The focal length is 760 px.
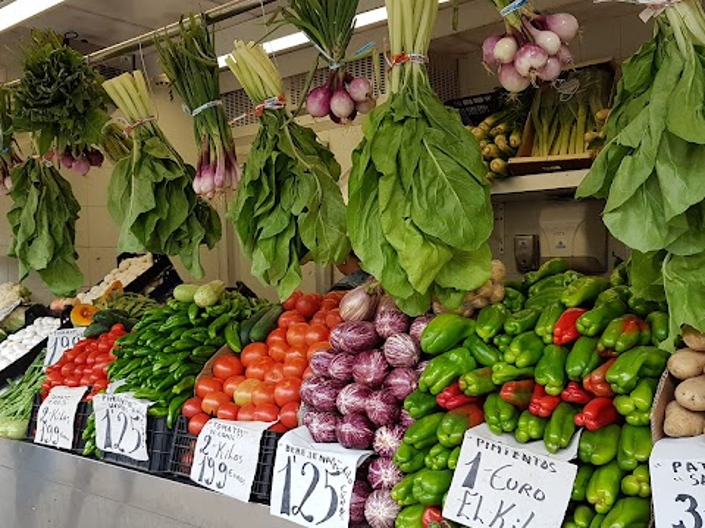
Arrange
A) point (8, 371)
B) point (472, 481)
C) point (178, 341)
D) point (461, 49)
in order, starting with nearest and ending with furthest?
point (472, 481) → point (178, 341) → point (8, 371) → point (461, 49)

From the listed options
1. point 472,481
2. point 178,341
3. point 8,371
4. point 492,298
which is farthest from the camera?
point 8,371

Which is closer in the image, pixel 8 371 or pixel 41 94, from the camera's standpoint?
pixel 41 94

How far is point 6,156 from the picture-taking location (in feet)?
11.1

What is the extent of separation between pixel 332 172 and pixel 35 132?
1.47 metres

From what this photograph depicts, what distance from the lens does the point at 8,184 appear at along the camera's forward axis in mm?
3348

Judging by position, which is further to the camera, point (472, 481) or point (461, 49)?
point (461, 49)

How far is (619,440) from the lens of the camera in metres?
1.52

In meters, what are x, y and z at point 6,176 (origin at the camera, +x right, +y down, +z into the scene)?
(-1.53, -0.39, 3.41)

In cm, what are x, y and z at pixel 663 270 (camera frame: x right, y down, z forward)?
(58, 1, 140)

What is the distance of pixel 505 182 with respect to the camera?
3944 millimetres

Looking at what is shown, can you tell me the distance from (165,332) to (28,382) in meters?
1.14

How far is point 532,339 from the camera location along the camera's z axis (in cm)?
178

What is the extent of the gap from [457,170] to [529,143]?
2355 mm

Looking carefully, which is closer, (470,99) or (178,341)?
(178,341)

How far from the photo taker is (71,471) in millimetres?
2692

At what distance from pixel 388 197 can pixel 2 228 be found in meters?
3.59

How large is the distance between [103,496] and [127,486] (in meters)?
0.17

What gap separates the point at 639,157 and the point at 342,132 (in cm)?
383

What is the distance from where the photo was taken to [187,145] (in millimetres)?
5440

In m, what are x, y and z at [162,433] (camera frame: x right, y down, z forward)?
(-0.60, 0.54, 2.42)

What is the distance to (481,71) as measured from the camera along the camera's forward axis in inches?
201

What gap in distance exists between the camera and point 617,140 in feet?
4.54
